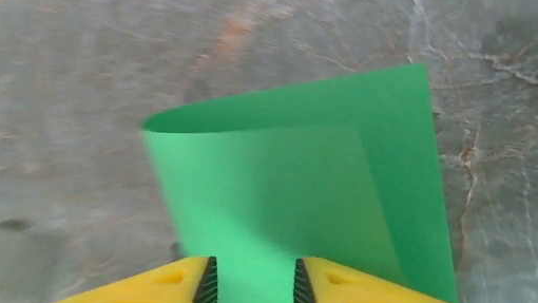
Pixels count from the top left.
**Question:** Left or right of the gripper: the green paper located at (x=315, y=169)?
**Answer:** right

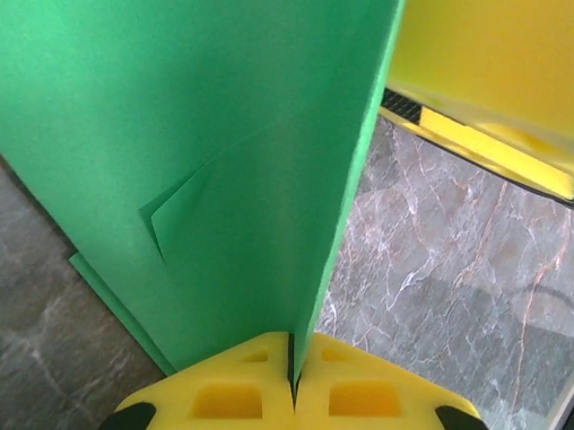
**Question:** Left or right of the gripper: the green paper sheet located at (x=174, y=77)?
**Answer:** left

